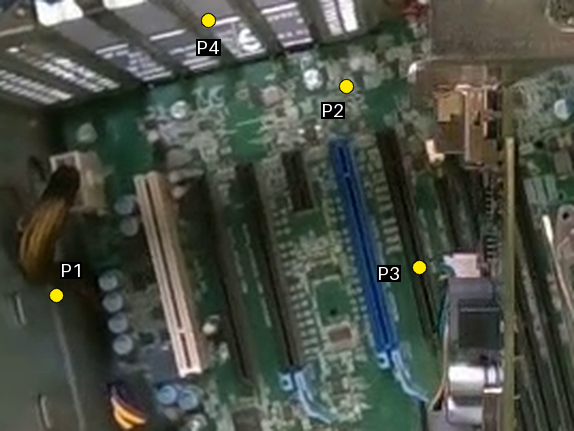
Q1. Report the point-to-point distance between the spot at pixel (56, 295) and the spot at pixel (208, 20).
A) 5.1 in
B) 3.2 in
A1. A) 5.1 in

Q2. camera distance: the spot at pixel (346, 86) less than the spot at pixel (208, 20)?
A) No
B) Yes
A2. A) No

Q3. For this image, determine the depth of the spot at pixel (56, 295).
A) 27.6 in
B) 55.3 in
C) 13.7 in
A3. C) 13.7 in

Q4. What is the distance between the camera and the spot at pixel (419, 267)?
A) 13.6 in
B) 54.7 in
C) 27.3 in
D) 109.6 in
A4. A) 13.6 in

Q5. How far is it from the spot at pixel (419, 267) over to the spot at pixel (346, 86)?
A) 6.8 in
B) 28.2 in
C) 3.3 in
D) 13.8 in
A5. C) 3.3 in

